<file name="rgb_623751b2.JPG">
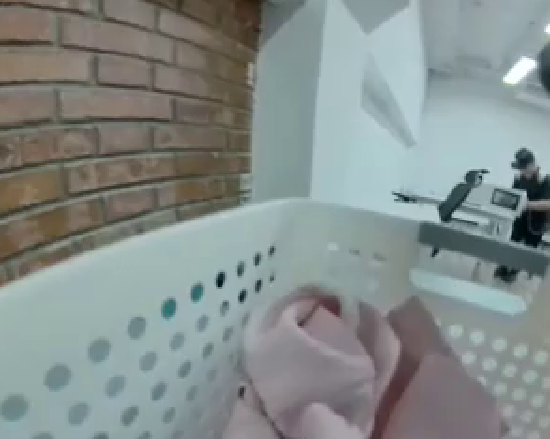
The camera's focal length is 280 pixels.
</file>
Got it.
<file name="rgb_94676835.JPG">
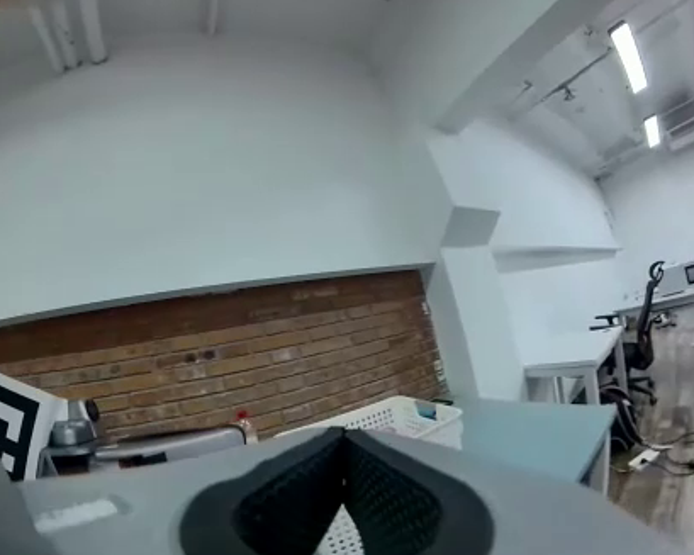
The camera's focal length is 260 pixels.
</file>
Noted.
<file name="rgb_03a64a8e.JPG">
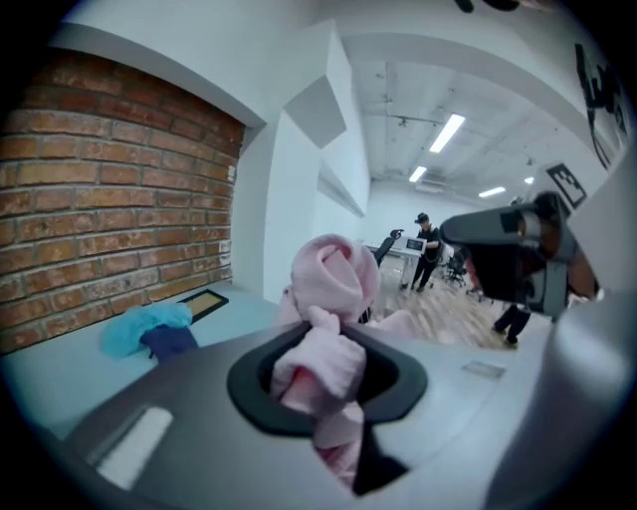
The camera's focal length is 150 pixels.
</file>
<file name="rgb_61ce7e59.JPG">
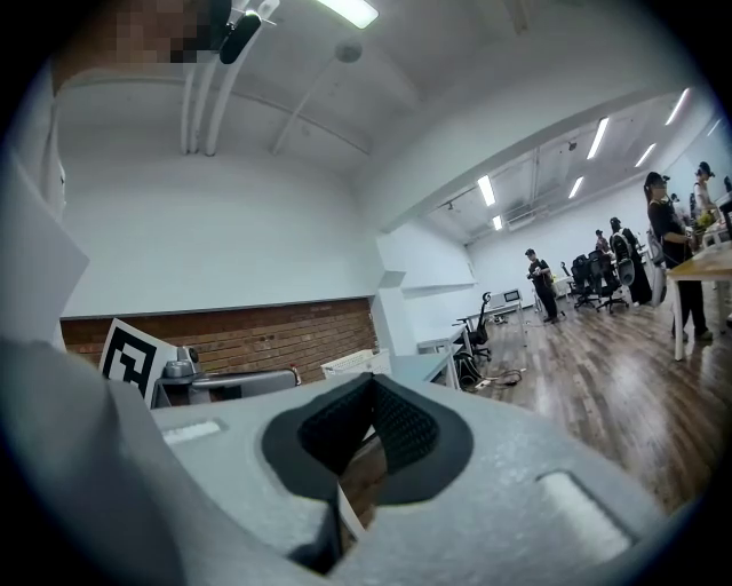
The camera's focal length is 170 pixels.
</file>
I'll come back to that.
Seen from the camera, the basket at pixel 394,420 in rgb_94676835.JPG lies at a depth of 62.2 centimetres.
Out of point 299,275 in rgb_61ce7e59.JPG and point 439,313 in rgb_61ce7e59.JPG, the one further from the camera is point 439,313 in rgb_61ce7e59.JPG.
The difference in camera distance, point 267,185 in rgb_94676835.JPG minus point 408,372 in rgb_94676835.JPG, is -15.4 centimetres.
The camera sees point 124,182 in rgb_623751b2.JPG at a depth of 52.5 centimetres.
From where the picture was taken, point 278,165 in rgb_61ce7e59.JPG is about 144.2 centimetres away.
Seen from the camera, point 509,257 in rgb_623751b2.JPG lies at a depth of 13.4 centimetres.
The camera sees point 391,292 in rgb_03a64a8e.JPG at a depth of 249.8 centimetres.
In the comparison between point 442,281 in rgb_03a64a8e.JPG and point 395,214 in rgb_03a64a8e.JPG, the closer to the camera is point 442,281 in rgb_03a64a8e.JPG.
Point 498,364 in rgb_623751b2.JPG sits 13.0 centimetres from the camera.
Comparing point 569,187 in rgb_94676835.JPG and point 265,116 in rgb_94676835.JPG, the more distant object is point 569,187 in rgb_94676835.JPG.
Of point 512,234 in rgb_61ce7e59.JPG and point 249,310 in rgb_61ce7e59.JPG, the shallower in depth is point 249,310 in rgb_61ce7e59.JPG.
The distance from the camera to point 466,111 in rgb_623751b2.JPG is 465.0 centimetres.
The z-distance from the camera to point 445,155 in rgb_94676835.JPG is 122.0 centimetres.
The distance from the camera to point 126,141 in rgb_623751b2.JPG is 51.8 centimetres.
